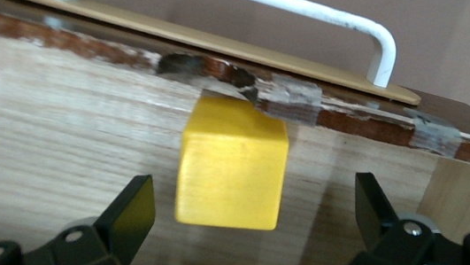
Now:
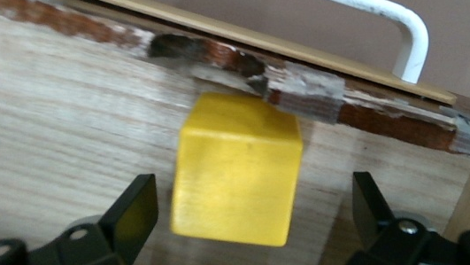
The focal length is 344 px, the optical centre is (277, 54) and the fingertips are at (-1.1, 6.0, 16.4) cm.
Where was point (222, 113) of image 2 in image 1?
[218, 117]
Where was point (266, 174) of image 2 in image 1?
[257, 169]
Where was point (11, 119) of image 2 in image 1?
[25, 125]
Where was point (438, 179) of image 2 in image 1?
[410, 168]
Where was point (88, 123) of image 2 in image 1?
[95, 127]
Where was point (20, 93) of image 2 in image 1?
[32, 101]
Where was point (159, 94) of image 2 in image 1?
[160, 99]
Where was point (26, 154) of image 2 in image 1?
[39, 156]
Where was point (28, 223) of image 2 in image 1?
[42, 218]
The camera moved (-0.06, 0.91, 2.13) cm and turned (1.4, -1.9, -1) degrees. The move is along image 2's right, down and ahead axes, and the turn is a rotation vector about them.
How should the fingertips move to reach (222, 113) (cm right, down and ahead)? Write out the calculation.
Match in image 1: (218, 117)
Lens distortion: small
With the camera's turn undone = (218, 117) rotated by (-1.4, 1.9, 1) degrees = (228, 124)
Parallax in y = 124 - 113 = 11 px
Pixels from centre = 124 - 54 = 70 px
Depth = (focal length * move down - pixels from centre * move ahead) / parallax = (344 * 0.91 - 70 * 2.13) / 11 = (313.04 - 149.1) / 11 = 163.94 / 11 = 14.9 cm
Right of the camera = (x - centre x) * depth / focal length = (222 - 277) * 14.9 / 344 = -2.4 cm
Down from the camera = (y - centre y) * depth / focal length = (113 - 54) * 14.9 / 344 = 2.6 cm
Offset = (right, down, depth) - fingertips = (-2.4, 2.6, 14.9) - (-1.1, 6.0, 16.4) = (-1.3, -3.4, -1.5) cm
Between the fingers? no
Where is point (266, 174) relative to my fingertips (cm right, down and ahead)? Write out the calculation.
Match in image 1: (257, 169)
Lens distortion: small
With the camera's turn undone = (257, 169) rotated by (-1.4, 1.9, 1) degrees = (266, 178)
Parallax in y = 178 - 174 = 4 px, too small to triangulate
Depth ~ 13.5 cm
Right of the camera = (x - centre x) * depth / focal length = (266 - 277) * 13.5 / 344 = -0.4 cm
Down from the camera = (y - centre y) * depth / focal length = (174 - 54) * 13.5 / 344 = 4.7 cm
Offset = (right, down, depth) - fingertips = (-0.4, 4.7, 13.5) - (-1.1, 6.0, 16.4) = (0.7, -1.3, -2.9) cm
Between the fingers? maybe
